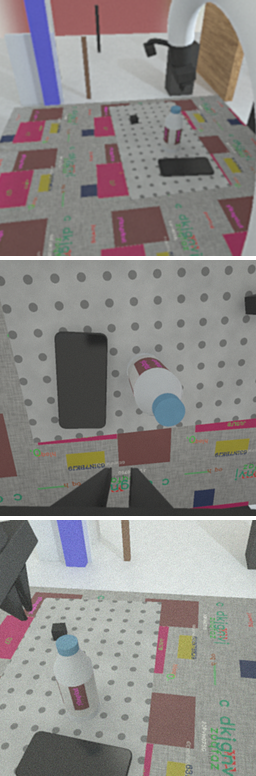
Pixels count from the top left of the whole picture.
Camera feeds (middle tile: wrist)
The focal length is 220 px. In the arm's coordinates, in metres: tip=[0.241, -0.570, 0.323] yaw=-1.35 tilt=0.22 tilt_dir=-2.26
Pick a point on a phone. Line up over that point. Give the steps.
Phone: pixel (81, 379)
Spot straight below the gripper: (111, 365)
Offset right in the image: about -0.046 m
Offset up in the image: about -0.017 m
Image right, in the arm's axes = (cos(yaw), sin(yaw)) = (cos(-1.35), sin(-1.35)) = (0.219, -0.976)
Image up, in the arm's axes = (-sin(yaw), cos(yaw)) = (0.976, 0.219)
Move = offset right * image right + offset up * image up = -0.046 * (0.219, -0.976) + (-0.017) * (0.976, 0.219) = (-0.027, 0.041) m
New position = tip + move = (0.241, -0.570) + (-0.027, 0.041) = (0.214, -0.529) m
Distance to move = sqrt((-0.027)^2 + 0.041^2) = 0.049 m
Already lined up (within 0.02 m)? 0.049 >= 0.02, so no
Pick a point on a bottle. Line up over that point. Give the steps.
Bottle: pixel (155, 389)
Spot straight below the gripper: (111, 365)
Offset right in the image: about 0.043 m
Offset up in the image: about 0.006 m, ignoring height (the point only appears below the landing spot because of the viewpoint)
Image right, in the arm's axes = (cos(yaw), sin(yaw)) = (cos(-1.35), sin(-1.35)) = (0.219, -0.976)
Image up, in the arm's axes = (-sin(yaw), cos(yaw)) = (0.976, 0.219)
Move = offset right * image right + offset up * image up = 0.043 * (0.219, -0.976) + 0.006 * (0.976, 0.219) = (0.015, -0.041) m
New position = tip + move = (0.241, -0.570) + (0.015, -0.041) = (0.256, -0.611) m
Distance to move = sqrt(0.015^2 + (-0.041)^2) = 0.044 m
Already lined up (within 0.02 m)? 0.044 >= 0.02, so no
